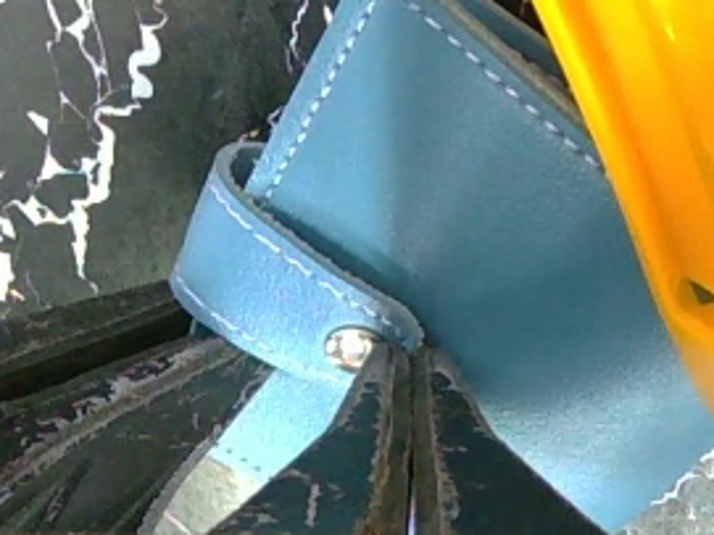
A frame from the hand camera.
From the camera, how far is point <465, 61>? about 120 millimetres
So how far is point <607, 388> from point <106, 140>? about 98 millimetres
Camera distance of point <594, 417>? about 138 millimetres
What's the camera's distance to point <338, 496>? about 92 millimetres
How far is point <96, 251> from where the picture was taken? about 199 millimetres
